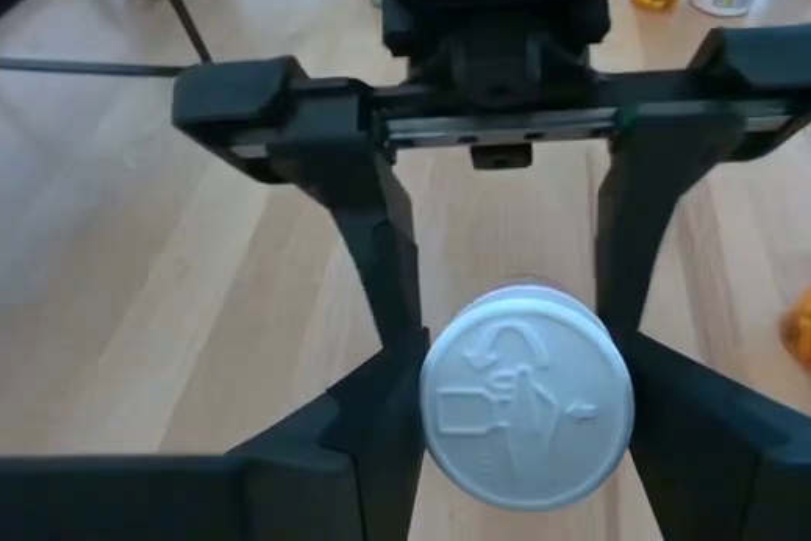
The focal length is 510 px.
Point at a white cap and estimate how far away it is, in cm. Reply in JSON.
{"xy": [524, 393], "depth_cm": 8.6}
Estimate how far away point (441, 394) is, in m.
0.088
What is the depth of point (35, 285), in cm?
26.3
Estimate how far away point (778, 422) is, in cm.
6.4
